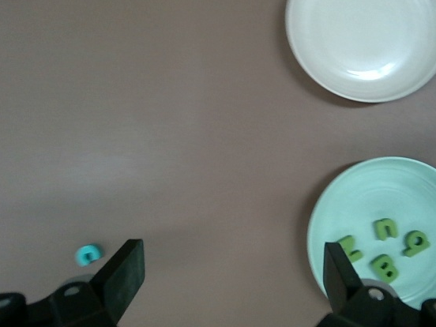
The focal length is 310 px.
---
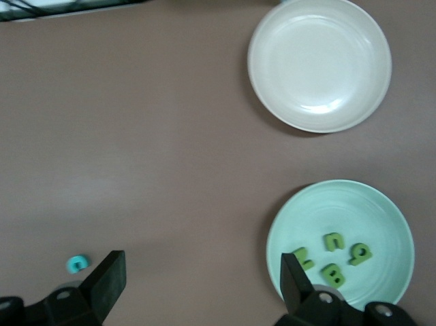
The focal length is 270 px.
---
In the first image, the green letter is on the right.
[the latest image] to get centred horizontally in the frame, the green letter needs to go left.
